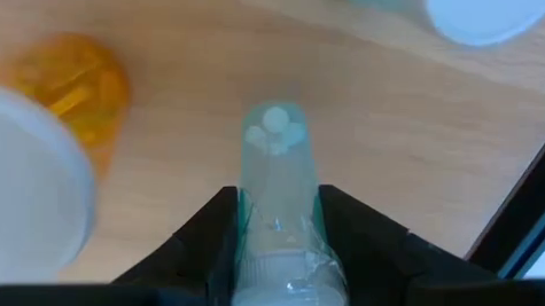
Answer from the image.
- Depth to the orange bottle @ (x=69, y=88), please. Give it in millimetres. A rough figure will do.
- Close to 108 millimeters.
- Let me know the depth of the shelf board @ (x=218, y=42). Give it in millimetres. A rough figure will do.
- About 118 millimeters from the camera.
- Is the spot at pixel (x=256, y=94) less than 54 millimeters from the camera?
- No.
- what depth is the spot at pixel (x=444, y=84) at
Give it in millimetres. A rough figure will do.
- About 140 millimeters.
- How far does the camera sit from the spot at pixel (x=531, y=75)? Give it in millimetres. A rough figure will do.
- The depth is 144 millimeters.
